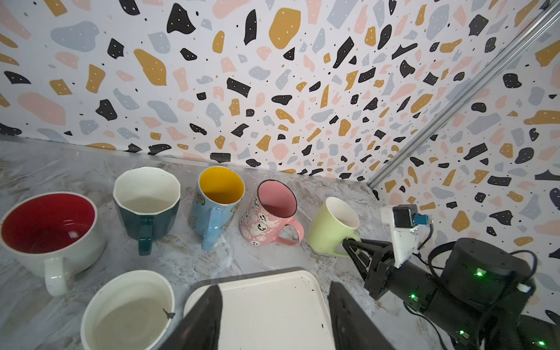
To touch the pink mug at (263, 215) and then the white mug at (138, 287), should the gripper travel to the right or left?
left
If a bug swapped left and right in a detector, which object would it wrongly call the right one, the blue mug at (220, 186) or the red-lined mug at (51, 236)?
the red-lined mug
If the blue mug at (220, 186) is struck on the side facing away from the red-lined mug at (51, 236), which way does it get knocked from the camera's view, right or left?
left
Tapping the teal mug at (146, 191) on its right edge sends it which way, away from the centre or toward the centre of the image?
away from the centre
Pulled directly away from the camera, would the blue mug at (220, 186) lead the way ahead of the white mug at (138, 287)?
yes
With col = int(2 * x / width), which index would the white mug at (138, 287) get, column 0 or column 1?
column 0
